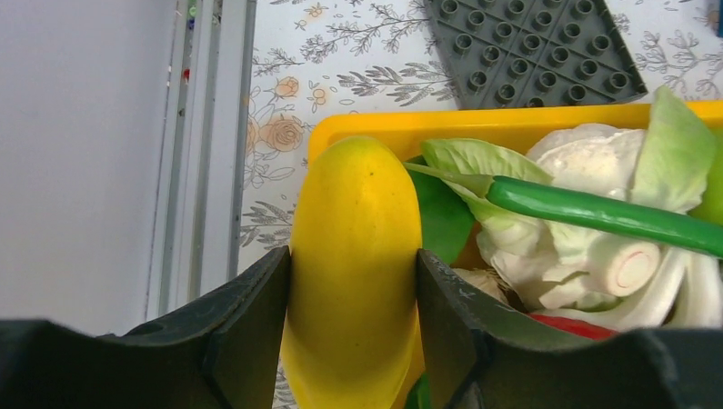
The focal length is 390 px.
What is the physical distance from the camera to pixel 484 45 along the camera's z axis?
0.300m

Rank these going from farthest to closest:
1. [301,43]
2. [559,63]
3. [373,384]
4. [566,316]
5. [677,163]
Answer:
[301,43], [559,63], [566,316], [677,163], [373,384]

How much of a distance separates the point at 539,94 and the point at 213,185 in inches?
10.22

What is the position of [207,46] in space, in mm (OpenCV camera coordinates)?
(-133, -136, 335)

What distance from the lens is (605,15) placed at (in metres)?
0.297

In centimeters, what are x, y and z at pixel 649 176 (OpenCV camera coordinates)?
(13.9, -1.3, 18.8)

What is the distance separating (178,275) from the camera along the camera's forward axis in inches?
11.96

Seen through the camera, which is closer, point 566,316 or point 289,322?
point 289,322

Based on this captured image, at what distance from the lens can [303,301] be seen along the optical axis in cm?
13.3

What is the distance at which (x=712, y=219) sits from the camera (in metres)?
0.206

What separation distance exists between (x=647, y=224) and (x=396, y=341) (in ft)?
0.435

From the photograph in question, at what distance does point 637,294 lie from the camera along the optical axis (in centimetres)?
19.9

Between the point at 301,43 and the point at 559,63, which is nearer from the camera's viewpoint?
the point at 559,63

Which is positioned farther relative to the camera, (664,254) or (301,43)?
(301,43)

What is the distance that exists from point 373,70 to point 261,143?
104 mm

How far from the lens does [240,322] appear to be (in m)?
0.087

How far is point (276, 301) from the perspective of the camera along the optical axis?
123 mm

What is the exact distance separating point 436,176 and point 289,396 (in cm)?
17.9

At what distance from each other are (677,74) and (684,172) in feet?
0.534

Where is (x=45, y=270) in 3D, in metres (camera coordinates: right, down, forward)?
(-0.176, 0.037, 0.213)

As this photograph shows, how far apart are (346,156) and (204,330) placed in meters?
0.078

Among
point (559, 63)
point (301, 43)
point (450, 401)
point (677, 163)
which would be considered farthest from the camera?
point (301, 43)

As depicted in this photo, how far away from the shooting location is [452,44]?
303mm
